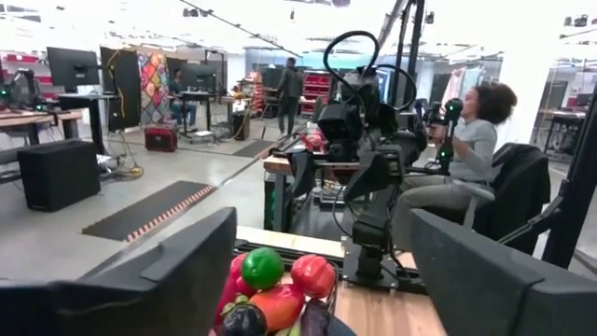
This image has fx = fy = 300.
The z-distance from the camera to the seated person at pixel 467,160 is 167 cm.
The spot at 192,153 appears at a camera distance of 511 cm.
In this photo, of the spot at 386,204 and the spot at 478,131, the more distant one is the spot at 478,131.
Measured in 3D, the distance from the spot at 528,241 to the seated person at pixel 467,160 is 118 cm.
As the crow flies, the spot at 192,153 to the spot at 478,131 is 445 cm.
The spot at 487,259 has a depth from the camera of 7 cm.
